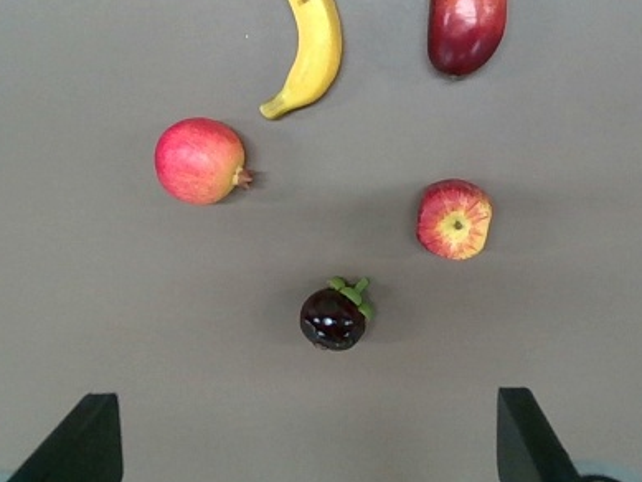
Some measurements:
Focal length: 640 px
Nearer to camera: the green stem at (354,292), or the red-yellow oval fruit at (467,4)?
The red-yellow oval fruit
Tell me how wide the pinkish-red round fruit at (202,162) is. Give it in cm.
Approximately 7.8 cm
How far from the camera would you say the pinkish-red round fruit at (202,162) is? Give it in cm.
Approximately 54.3 cm
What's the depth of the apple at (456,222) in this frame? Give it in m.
Approximately 0.540 m
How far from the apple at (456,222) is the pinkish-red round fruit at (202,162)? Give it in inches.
Approximately 8.7 in
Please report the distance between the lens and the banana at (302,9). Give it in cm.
Approximately 54.4 cm
